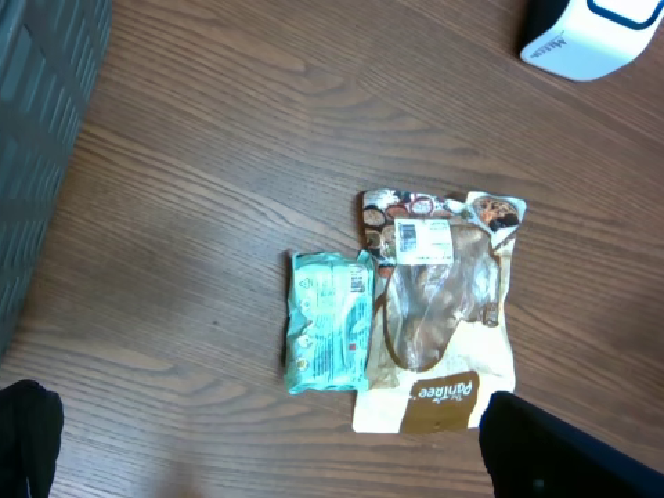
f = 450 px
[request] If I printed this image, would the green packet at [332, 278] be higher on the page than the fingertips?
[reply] Yes.
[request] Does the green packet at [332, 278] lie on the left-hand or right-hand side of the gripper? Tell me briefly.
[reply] Right, no doubt.
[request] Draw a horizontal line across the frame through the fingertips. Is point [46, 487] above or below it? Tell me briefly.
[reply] Point [46, 487] appears below the fingertips in the frame.
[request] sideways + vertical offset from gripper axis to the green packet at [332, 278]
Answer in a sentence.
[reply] Go 2.1 inches right and 4.6 inches down.
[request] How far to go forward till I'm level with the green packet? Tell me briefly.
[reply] Looks like 10.3 inches.
